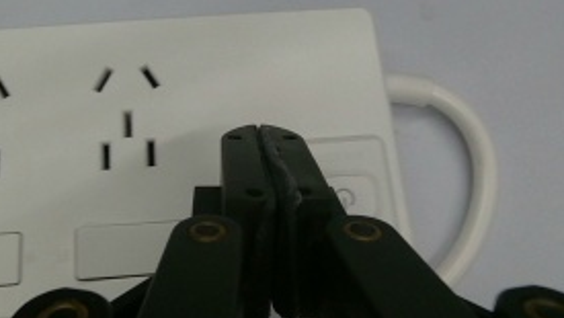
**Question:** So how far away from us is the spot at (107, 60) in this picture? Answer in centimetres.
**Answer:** 12.7 cm

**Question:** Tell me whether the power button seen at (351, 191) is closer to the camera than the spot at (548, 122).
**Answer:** yes

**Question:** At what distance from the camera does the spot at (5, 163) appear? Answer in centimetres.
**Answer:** 11.6 cm

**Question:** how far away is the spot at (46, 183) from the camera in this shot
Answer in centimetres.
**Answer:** 11.6 cm

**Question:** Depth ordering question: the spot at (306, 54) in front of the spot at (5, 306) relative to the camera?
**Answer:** no

